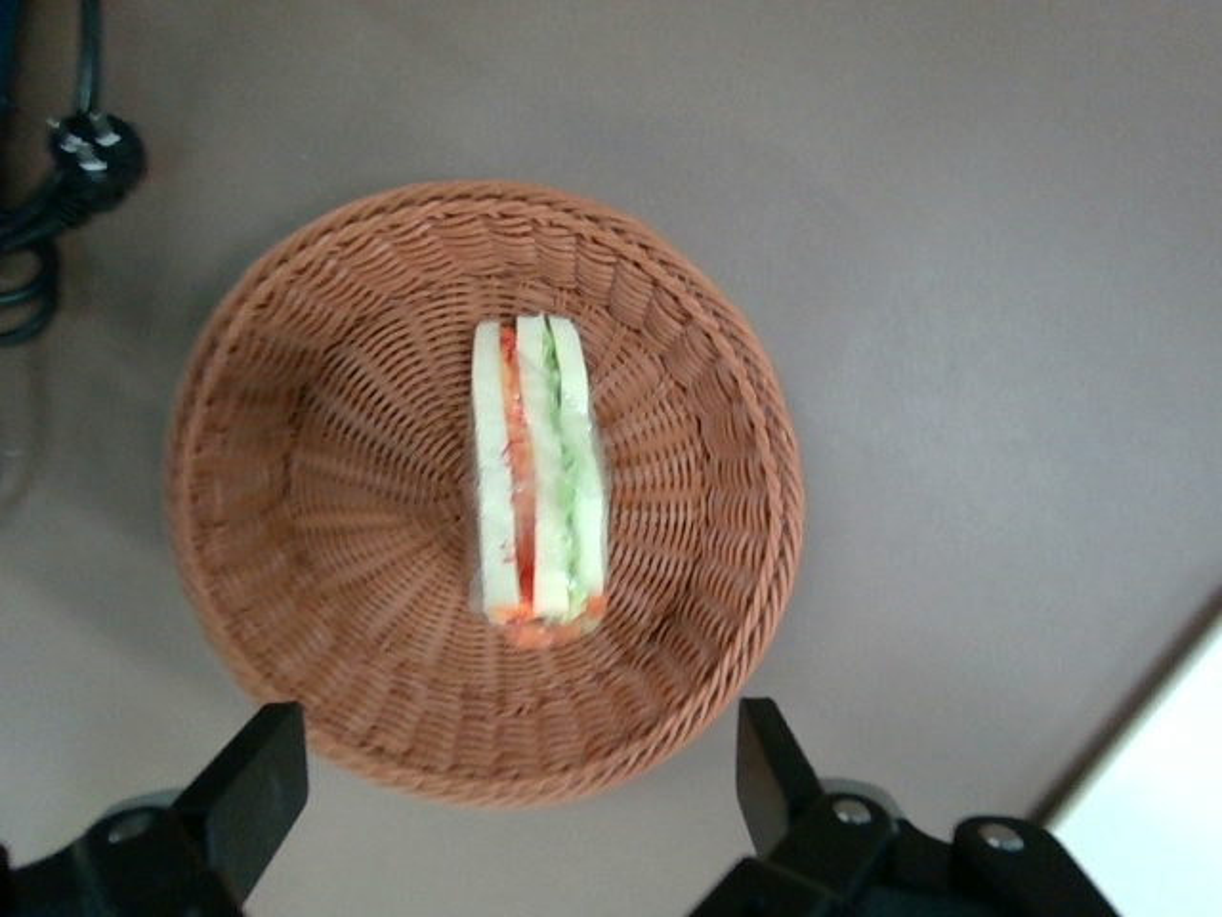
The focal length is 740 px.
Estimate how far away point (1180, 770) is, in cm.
39.9
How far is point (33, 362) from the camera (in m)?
0.382
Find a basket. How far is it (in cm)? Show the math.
Pixel: (289, 572)
Endpoints: (168, 494), (802, 494)
Span in pixels = 802 - 168 = 634 px
True span ≈ 28.9 cm
Distance from the camera = focal length · true span / span in pixels = 740 · 28.9 / 634 = 33.7 cm
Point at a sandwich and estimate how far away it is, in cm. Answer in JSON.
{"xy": [539, 474], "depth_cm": 30.3}
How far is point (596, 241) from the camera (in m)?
0.319
